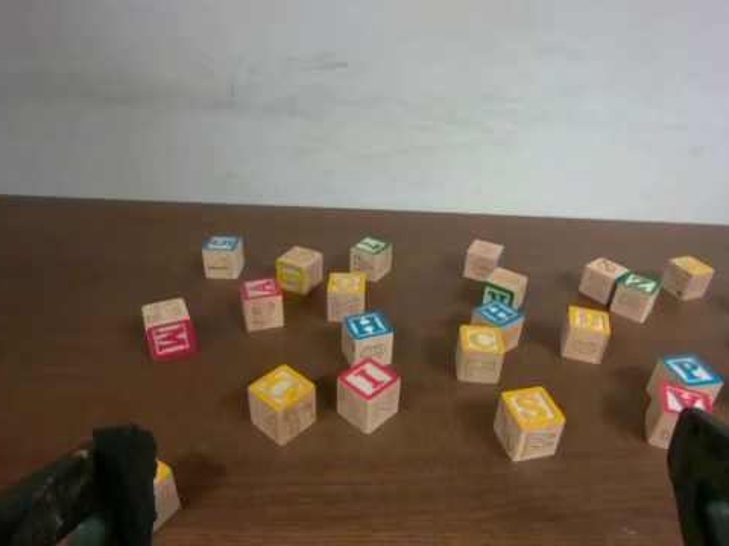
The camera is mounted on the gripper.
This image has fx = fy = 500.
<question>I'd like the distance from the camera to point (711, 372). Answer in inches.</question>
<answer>12.9</answer>
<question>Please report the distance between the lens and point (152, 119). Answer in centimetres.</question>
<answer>58.1</answer>
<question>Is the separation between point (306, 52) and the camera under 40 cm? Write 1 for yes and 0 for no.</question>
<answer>0</answer>
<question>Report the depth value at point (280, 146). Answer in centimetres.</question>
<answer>59.3</answer>
